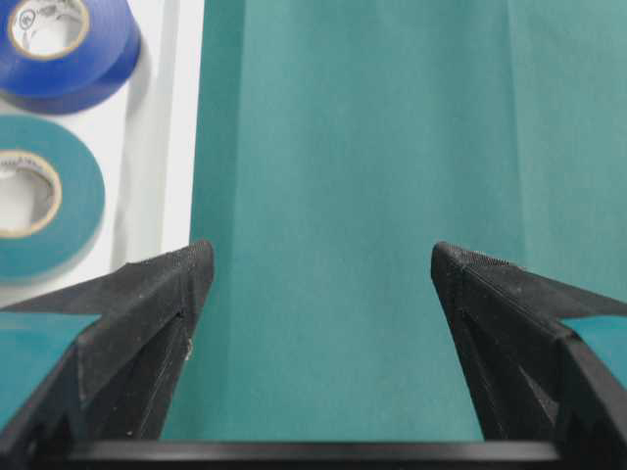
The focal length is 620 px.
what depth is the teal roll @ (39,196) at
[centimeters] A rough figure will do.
Roughly 27 cm

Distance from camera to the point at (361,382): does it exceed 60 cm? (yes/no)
No

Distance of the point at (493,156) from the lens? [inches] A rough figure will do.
Roughly 11 in

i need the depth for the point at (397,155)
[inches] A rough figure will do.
Roughly 11 in

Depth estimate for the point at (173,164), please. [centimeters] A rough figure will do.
Roughly 24 cm

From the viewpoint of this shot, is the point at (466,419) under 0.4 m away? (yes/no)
Yes

